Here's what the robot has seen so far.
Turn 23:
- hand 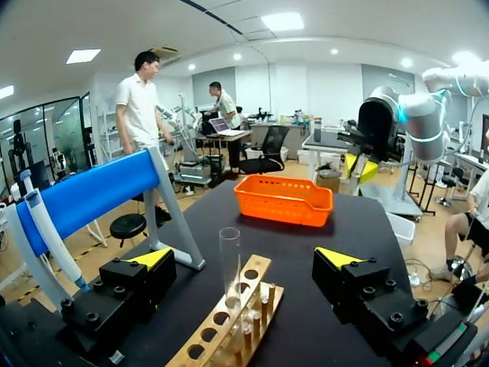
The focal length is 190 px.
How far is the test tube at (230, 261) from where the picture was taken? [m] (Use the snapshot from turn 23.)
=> Roughly 0.19 meters
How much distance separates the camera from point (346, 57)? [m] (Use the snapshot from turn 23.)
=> Roughly 3.38 meters
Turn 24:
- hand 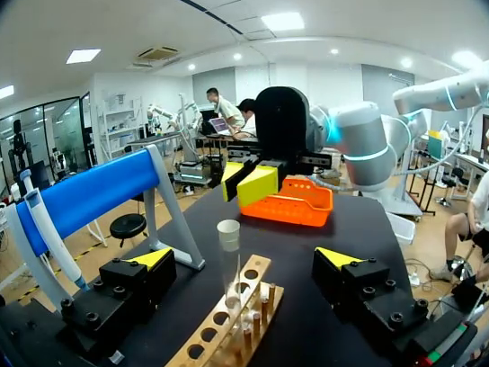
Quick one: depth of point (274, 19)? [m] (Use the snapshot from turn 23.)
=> Roughly 2.05 meters
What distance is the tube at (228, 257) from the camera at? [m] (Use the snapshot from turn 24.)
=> Roughly 0.19 meters
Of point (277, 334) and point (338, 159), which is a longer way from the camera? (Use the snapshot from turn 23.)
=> Point (338, 159)
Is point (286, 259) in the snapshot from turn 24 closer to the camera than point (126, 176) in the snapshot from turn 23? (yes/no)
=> No
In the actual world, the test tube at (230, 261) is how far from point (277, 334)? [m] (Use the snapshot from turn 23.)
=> Roughly 0.19 meters
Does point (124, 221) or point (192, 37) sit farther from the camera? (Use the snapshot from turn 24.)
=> Point (192, 37)
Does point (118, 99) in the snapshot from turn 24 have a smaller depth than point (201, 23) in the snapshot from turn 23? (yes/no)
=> No
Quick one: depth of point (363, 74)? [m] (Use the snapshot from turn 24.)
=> Roughly 3.74 meters
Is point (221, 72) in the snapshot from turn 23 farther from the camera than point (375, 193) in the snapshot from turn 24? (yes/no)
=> Yes
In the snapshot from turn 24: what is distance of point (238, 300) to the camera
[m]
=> Roughly 0.23 meters
